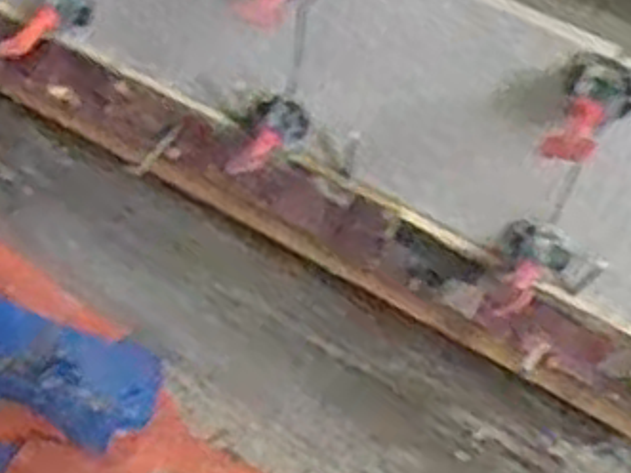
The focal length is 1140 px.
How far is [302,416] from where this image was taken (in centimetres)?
92.3

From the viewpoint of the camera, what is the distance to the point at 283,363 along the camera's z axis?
0.910 m

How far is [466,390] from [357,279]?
0.379 ft

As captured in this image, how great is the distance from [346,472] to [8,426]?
0.873ft

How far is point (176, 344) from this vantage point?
0.955m

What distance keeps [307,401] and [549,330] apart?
1.072 ft

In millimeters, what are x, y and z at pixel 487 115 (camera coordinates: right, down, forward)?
(82, -59, 558)

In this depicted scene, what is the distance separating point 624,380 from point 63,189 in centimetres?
47.0

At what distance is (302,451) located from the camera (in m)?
0.934

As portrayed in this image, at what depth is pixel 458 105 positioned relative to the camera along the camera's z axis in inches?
22.20

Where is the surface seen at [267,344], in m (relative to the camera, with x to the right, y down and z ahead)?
(-0.039, 0.084, 0.910)

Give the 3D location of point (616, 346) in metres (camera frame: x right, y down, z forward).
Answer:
(0.150, 0.054, 0.598)

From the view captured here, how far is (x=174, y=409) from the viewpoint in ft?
3.149

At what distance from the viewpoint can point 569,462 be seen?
2.482ft

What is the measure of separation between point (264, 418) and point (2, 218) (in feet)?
0.922

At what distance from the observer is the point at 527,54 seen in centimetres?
52.1

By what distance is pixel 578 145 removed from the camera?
482 millimetres
